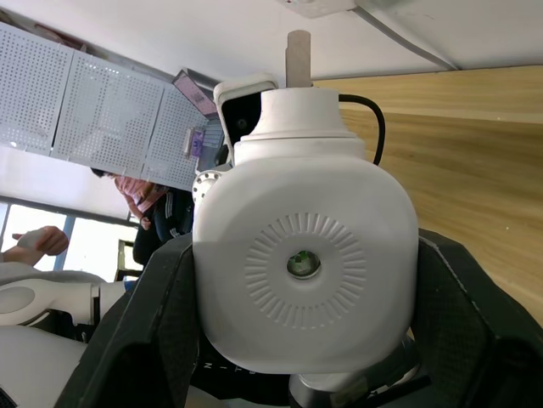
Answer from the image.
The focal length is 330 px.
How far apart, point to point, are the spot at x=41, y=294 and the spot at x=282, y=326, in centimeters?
Estimated: 36.1 cm.
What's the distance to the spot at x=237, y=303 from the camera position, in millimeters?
Roughly 83 mm from the viewpoint.
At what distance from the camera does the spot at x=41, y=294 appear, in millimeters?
Maybe 342 mm.
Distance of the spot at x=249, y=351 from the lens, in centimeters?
Around 8.5 cm.
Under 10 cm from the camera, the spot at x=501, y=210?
No.
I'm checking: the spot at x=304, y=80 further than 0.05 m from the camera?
Yes.
